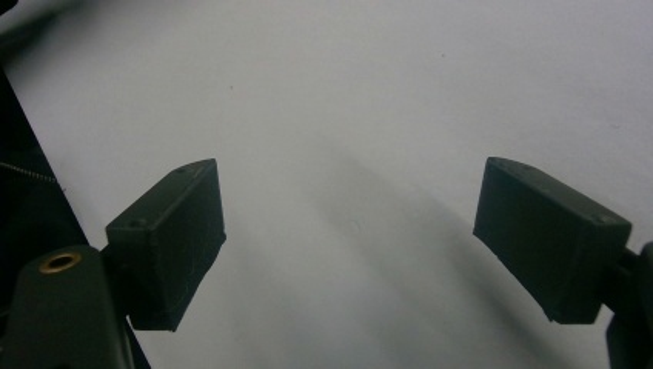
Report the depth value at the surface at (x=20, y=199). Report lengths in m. Around 0.203 m.
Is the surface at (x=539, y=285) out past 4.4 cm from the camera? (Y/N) Y.
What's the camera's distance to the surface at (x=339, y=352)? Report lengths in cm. Around 11.9 cm.
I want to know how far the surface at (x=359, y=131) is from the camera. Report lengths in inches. Around 5.9 in.
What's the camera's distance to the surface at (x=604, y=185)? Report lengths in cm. Around 11.2 cm.
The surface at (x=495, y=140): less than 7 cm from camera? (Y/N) N.
